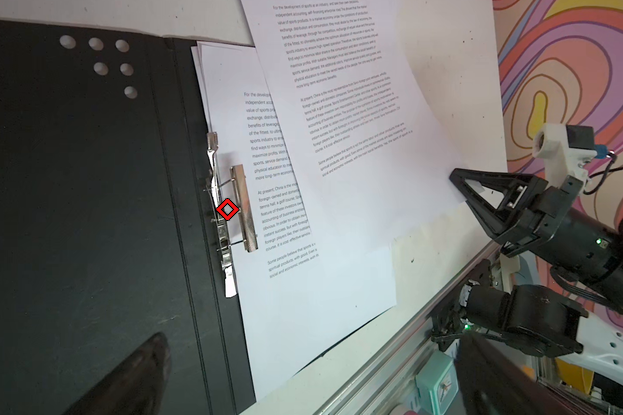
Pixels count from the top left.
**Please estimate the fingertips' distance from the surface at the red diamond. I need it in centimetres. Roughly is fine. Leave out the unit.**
18

